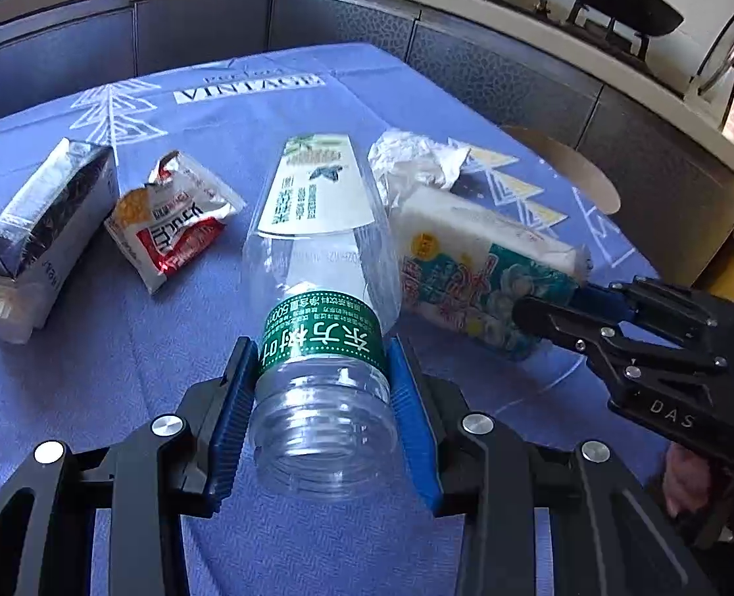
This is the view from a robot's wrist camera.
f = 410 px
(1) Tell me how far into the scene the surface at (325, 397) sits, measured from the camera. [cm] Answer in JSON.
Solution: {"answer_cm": 9.8}
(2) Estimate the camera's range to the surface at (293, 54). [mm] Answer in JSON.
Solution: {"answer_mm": 451}
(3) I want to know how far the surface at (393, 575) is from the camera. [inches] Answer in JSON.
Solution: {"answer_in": 6.0}
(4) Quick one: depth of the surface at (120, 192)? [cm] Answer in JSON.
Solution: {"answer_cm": 24.5}
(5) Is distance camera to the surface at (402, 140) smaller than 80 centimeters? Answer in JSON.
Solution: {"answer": true}
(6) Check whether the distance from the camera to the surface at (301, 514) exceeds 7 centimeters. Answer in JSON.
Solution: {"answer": true}
